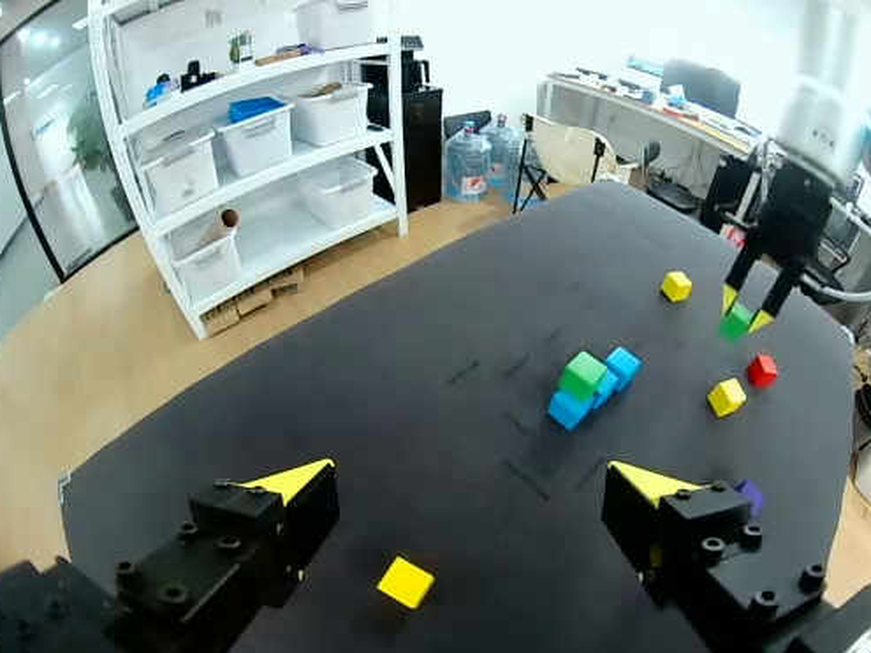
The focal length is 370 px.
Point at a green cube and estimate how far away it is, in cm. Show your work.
Location: (586, 368)
Edge pixels: (570, 395), (592, 357)
Size in pixels = √((592 − 570)² + (395 − 357)²) = 44 px
Actual size ≈ 4.0 cm
Depth = focal length × actual size ÷ size in pixels = 370 × 4.0 ÷ 44 = 33.6 cm
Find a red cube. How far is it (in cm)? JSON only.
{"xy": [762, 368], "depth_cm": 36.3}
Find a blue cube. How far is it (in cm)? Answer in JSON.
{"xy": [622, 363], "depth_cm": 36.3}
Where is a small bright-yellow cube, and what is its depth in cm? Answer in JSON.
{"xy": [676, 284], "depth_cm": 46.7}
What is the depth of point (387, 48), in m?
1.122
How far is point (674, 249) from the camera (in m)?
0.584
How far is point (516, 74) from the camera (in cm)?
211.0
